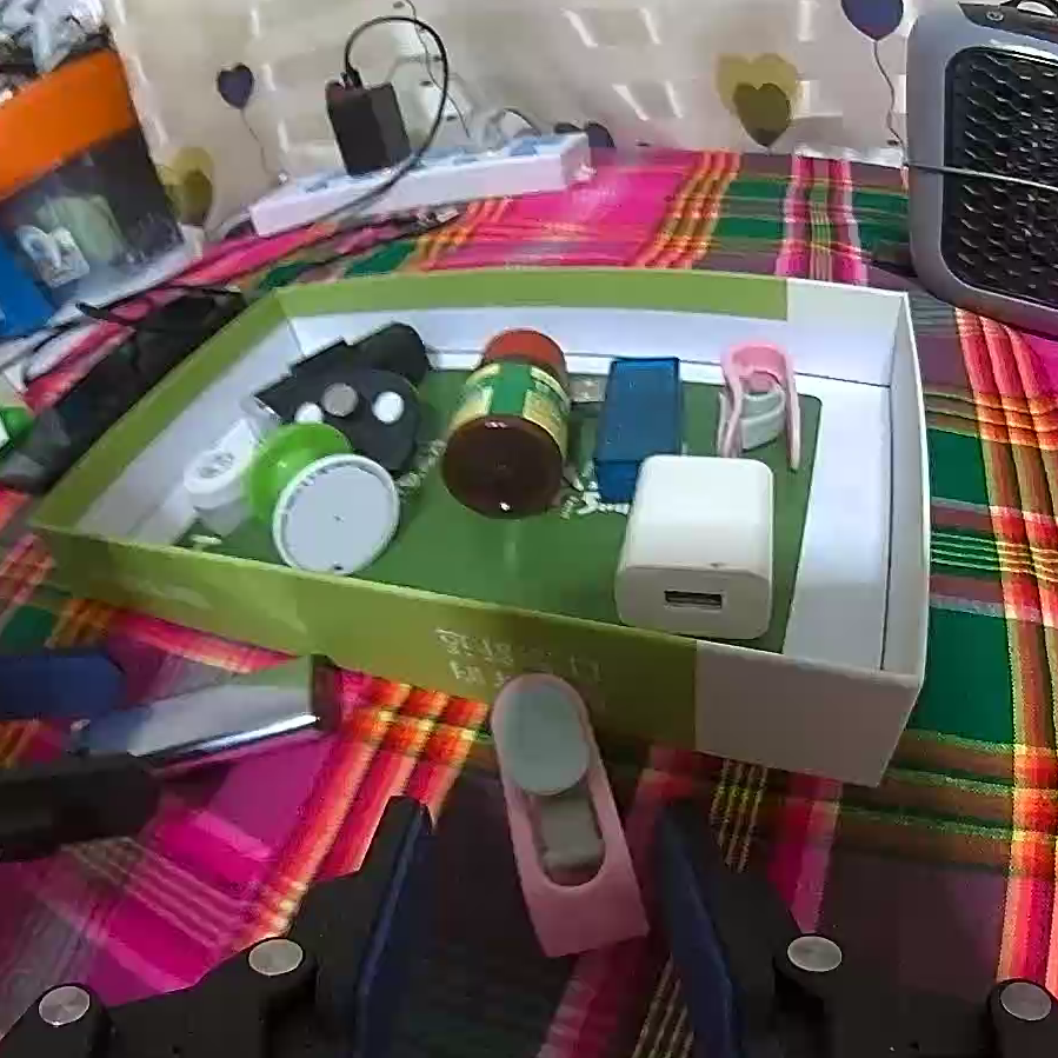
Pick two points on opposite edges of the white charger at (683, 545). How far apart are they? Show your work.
Physical span ~ 3.1 cm
Opposite edges: (624, 543), (772, 550)
Span in the image = sqrt((772 - 624)**2 + (550 - 543)**2) = 148 px
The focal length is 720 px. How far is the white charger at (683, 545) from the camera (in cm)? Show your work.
Depth = focal length * physical span / span in the image = 720 * 3.1 / 148 = 15.1 cm
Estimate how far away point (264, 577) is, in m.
0.146
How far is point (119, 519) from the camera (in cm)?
21.7
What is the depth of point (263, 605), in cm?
15.8
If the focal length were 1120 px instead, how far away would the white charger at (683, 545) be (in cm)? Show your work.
Depth = focal length * physical span / span in the image = 1120 * 3.1 / 148 = 23.5 cm
